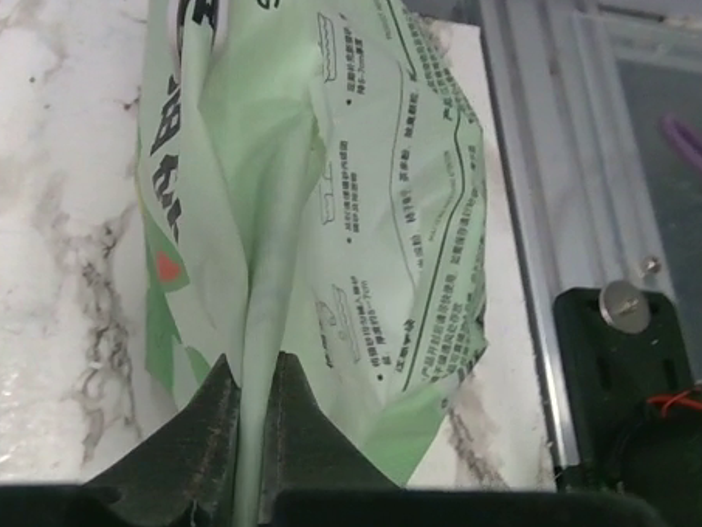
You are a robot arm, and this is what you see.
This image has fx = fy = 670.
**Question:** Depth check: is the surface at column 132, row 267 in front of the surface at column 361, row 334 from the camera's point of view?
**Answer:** no

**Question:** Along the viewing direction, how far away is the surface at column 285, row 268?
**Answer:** 13.8 cm

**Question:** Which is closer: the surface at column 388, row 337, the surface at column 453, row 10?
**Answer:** the surface at column 388, row 337

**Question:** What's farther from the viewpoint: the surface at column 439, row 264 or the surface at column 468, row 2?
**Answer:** the surface at column 468, row 2

